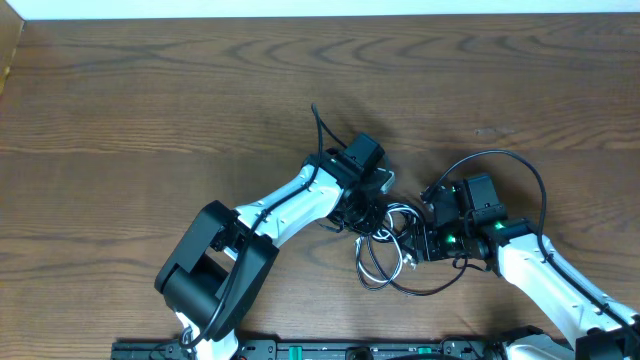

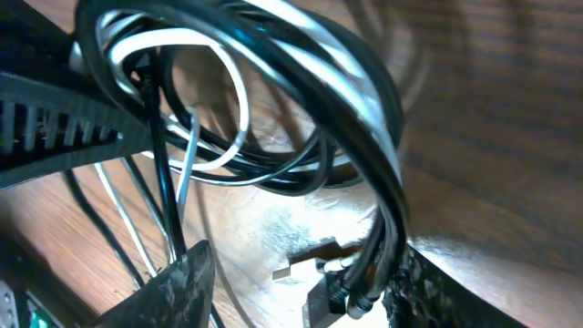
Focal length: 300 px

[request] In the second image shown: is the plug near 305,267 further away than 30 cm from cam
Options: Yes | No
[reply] No
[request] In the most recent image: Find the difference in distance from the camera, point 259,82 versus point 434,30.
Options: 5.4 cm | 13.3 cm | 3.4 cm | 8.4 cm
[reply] 3.4 cm
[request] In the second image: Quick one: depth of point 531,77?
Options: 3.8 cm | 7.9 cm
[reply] 7.9 cm
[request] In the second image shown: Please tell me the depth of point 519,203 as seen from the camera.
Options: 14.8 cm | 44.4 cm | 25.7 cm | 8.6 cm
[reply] 8.6 cm
